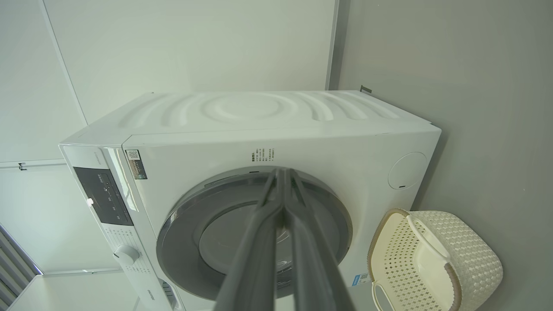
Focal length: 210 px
the surface at (214, 191) camera distance: 37.7 cm.
depth of the surface at (42, 59): 73.7 cm.
the surface at (238, 153) camera distance: 38.2 cm.
depth of the surface at (238, 100): 58.9 cm.
further back: the surface at (432, 120) or the surface at (314, 164): The surface at (432, 120).
the surface at (112, 83) depth value: 80.9 cm.
